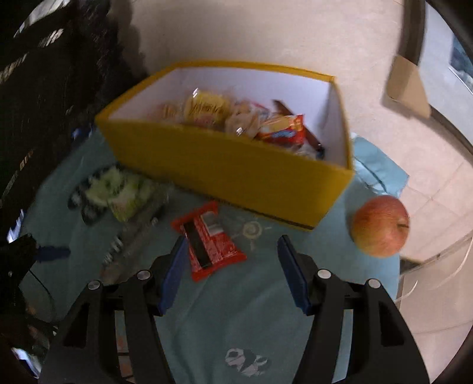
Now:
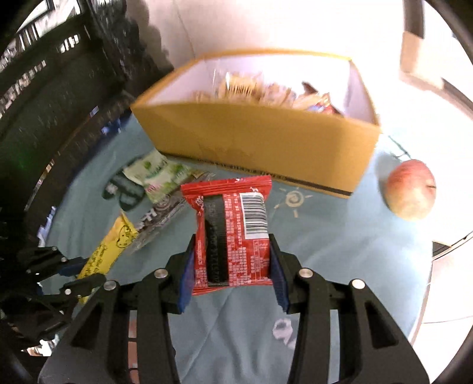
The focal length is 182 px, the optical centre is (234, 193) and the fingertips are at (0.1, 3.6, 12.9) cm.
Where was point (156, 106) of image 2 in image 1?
[116, 123]
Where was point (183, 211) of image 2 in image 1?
[147, 239]
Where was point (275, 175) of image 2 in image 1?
[234, 204]
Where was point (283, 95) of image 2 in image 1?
[251, 117]
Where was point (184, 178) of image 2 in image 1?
[148, 194]
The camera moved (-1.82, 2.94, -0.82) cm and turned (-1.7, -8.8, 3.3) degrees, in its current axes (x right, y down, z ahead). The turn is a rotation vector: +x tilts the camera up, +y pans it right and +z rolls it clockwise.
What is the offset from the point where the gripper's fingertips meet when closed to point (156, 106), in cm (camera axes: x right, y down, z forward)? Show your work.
Same point in image 1: (116, 123)
Lens distortion: too large to triangulate
Estimated depth ≈ 20.2 cm
Right of the camera ≈ -10.1 cm
Down from the camera ≈ -11.3 cm
Offset = (right, down, depth) - fingertips = (-10.1, -11.3, 20.2) - (0.1, 3.6, 12.9) = (-10.2, -14.9, 7.3) cm
Would the fingertips close on that exact spot? no
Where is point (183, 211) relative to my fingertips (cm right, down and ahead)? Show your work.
Same point in image 1: (147, 239)
Lens distortion: too large to triangulate
Estimated depth ≈ 25.3 cm
Right of the camera = (x - centre x) × depth / focal length = (183 - 234) × 25.3 / 182 = -7.1 cm
Down from the camera = (y - centre y) × depth / focal length = (211 - 193) × 25.3 / 182 = 2.5 cm
Offset = (right, down, depth) - fingertips = (-7.1, 2.5, 25.3) - (0.1, 3.6, 12.9) = (-7.2, -1.1, 12.4) cm
Would the fingertips close on that exact spot? no
